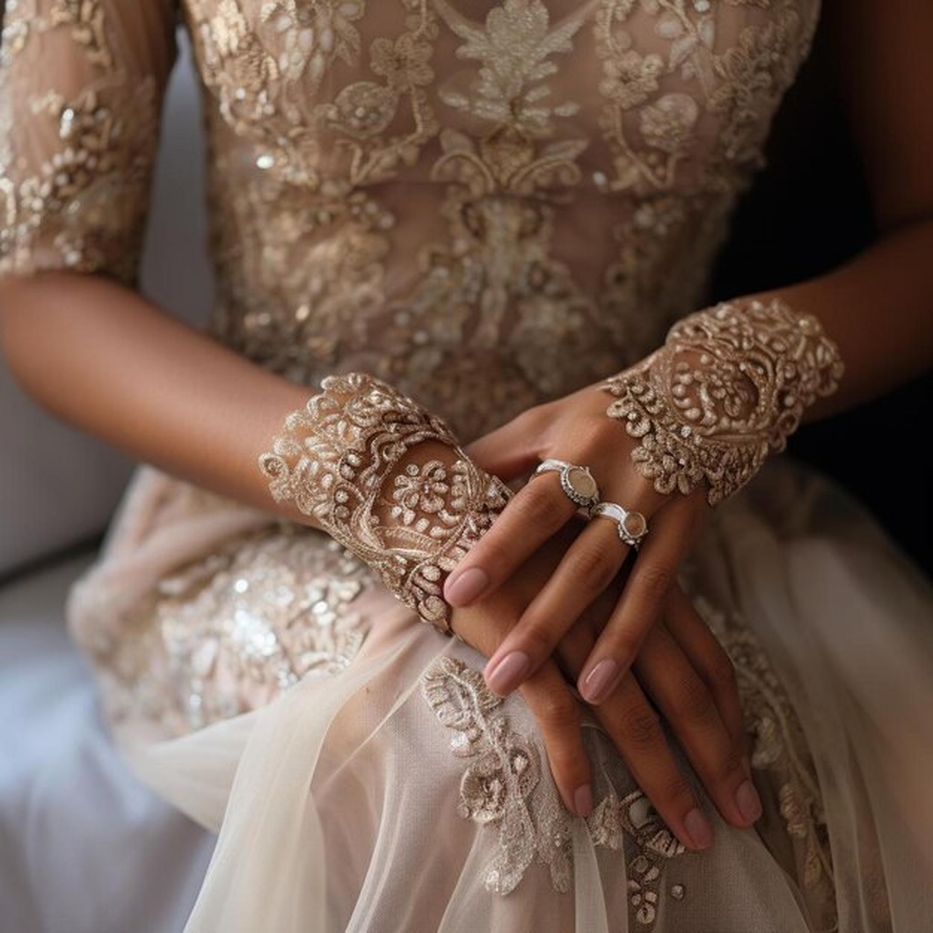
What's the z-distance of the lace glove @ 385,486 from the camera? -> 27.6 inches.
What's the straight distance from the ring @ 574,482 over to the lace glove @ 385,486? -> 2.9 inches.
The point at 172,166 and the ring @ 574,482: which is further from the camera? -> The point at 172,166.
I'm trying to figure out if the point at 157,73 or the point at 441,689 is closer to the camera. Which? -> The point at 441,689.
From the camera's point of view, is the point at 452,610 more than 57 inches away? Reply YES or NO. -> NO.
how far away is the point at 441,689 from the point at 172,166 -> 16.2 inches.
